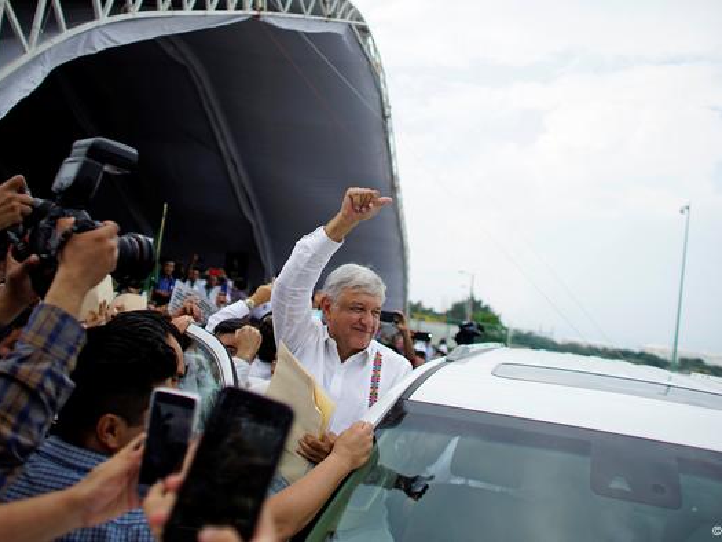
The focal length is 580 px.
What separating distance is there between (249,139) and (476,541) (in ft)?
54.6

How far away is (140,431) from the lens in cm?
132

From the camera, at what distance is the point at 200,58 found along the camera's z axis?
1482 centimetres

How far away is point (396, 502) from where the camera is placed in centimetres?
171

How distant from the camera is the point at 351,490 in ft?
5.44

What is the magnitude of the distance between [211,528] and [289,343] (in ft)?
6.25

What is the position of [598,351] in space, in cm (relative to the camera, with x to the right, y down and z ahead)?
(503, 170, 1218)

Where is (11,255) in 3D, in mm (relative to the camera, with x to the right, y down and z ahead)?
(-849, -38, 1446)

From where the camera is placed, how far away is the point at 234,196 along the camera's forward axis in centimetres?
1923

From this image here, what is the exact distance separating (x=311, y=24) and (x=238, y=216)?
9737 millimetres

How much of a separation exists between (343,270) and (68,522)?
1824 mm

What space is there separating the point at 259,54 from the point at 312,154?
3.50 m

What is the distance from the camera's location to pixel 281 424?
816 millimetres

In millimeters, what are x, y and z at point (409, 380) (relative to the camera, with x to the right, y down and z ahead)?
(173, 391, 2084)

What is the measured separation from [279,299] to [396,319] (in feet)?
9.73

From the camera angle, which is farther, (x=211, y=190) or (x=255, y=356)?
(x=211, y=190)

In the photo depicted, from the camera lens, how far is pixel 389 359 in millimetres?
2728

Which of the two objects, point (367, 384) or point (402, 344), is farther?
point (402, 344)

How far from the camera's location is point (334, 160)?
16.4 metres

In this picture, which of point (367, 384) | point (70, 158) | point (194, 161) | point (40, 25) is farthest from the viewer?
point (194, 161)

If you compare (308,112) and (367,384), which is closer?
(367,384)

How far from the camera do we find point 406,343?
568cm

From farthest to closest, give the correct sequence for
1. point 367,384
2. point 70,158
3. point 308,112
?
point 308,112
point 367,384
point 70,158
